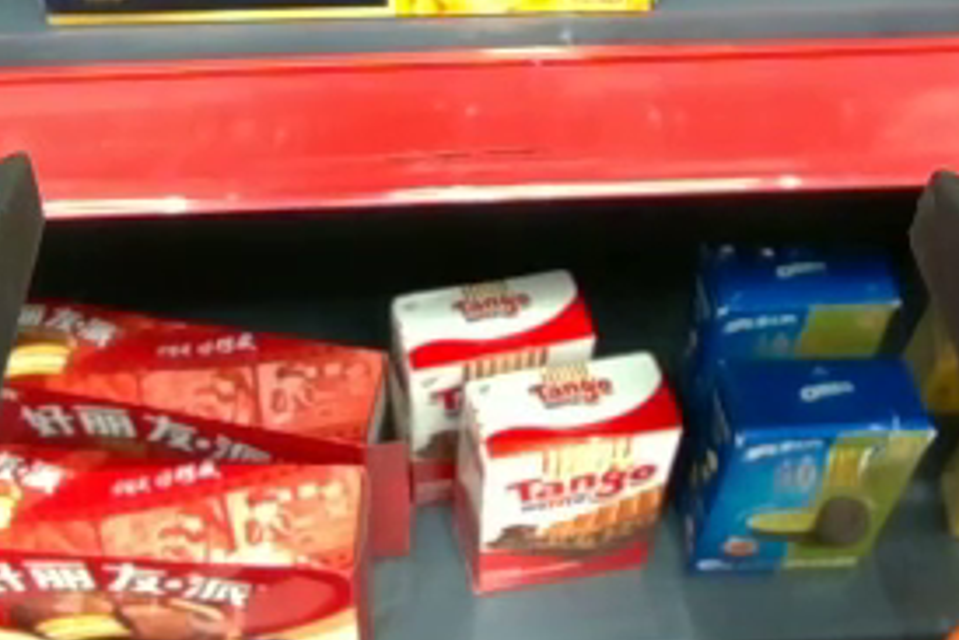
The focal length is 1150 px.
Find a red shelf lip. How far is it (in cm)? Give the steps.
Pixel: (701, 117)
Endpoints: (494, 49), (500, 199)
Size in pixels = sqrt((500 - 494)^2 + (199 - 49)^2) = 150 px
Physical size ≈ 4.5 cm
Depth = focal length * physical size / size in pixels = 1150 * 4.5 / 150 = 34.5 cm
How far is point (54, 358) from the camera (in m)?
0.589
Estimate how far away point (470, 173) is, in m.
0.334
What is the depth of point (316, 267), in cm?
71.4
